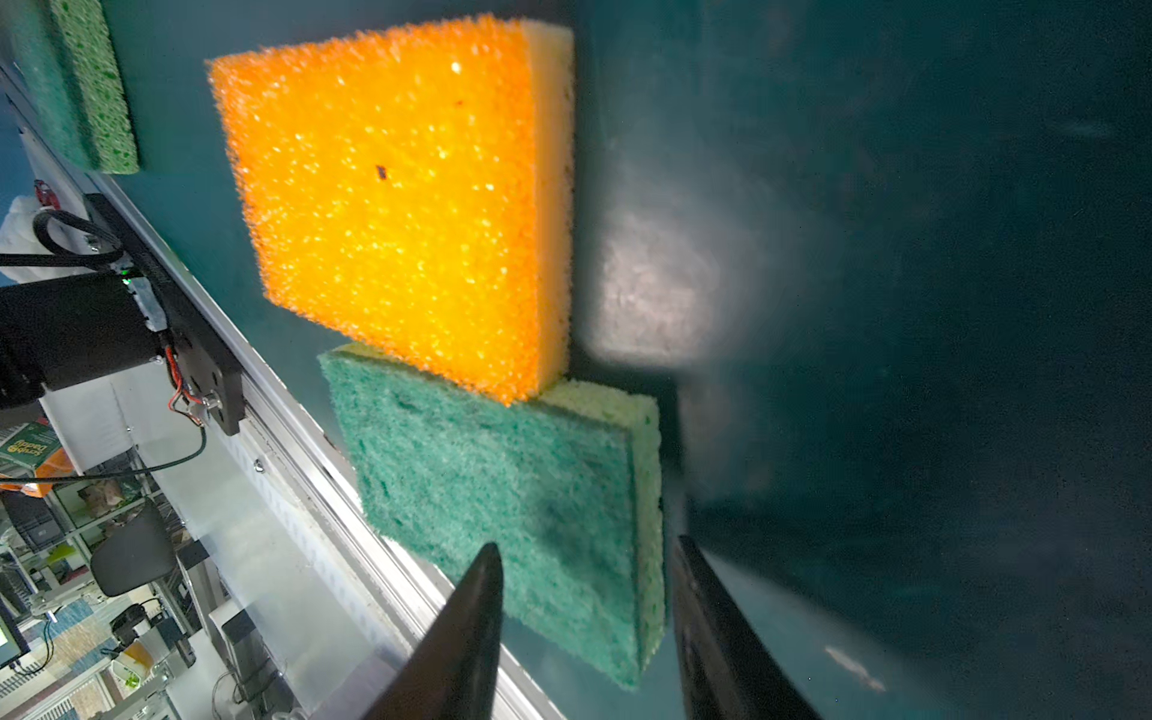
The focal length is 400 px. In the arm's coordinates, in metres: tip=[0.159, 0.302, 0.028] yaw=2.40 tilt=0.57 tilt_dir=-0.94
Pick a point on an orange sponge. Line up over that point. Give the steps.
Orange sponge: at (399, 200)
Spot straight below the gripper: (579, 568)
Offset right in the image ≈ -0.041 m
Offset up in the image ≈ 0.076 m
Image right, in the arm's axes = (cos(yaw), sin(yaw)) = (cos(2.40), sin(2.40)) = (-0.737, 0.675)
Image up, in the arm's axes = (-sin(yaw), cos(yaw)) = (-0.675, -0.737)
Move = offset right × image right + offset up × image up = -0.041 × (-0.737, 0.675) + 0.076 × (-0.675, -0.737) = (-0.021, -0.084) m
New position = tip + move = (0.159, 0.302) + (-0.021, -0.084) = (0.138, 0.218) m
Length of the move = √((-0.021)² + (-0.084)²) = 0.087 m
Already lined up (within 0.02 m)? 0.087 ≥ 0.02, so no
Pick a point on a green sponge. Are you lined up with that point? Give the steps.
Green sponge: at (498, 499)
Spot straight below the gripper: (579, 568)
Offset right in the image ≈ -0.023 m
Offset up in the image ≈ 0.009 m
Image right, in the arm's axes = (cos(yaw), sin(yaw)) = (cos(2.40), sin(2.40)) = (-0.737, 0.675)
Image up, in the arm's axes = (-sin(yaw), cos(yaw)) = (-0.675, -0.737)
Move = offset right × image right + offset up × image up = -0.023 × (-0.737, 0.675) + 0.009 × (-0.675, -0.737) = (0.011, -0.022) m
New position = tip + move = (0.159, 0.302) + (0.011, -0.022) = (0.170, 0.280) m
Length of the move = √(0.011² + (-0.022)²) = 0.025 m
Lined up (within 0.02 m)? 0.025 ≥ 0.02, so no
